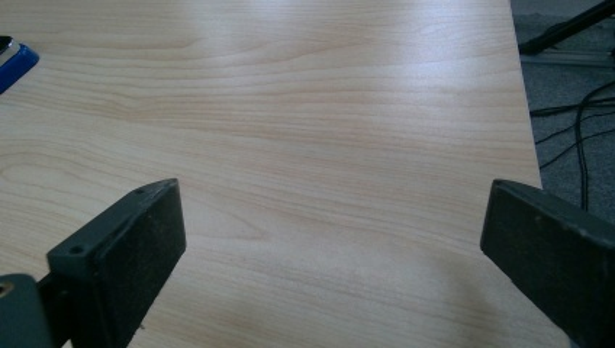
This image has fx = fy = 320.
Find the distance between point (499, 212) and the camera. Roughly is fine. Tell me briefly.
Maybe 83 millimetres.
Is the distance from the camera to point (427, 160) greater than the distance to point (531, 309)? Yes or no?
Yes.
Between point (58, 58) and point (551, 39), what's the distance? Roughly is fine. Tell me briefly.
About 1461 millimetres.
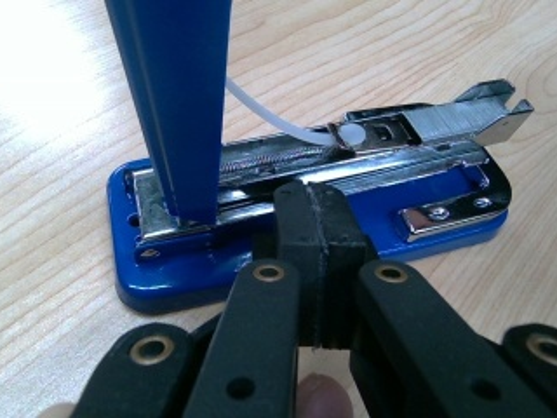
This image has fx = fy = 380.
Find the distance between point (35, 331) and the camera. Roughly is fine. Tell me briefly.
Maybe 98 millimetres.
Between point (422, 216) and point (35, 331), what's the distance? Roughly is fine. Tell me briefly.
About 116 millimetres.
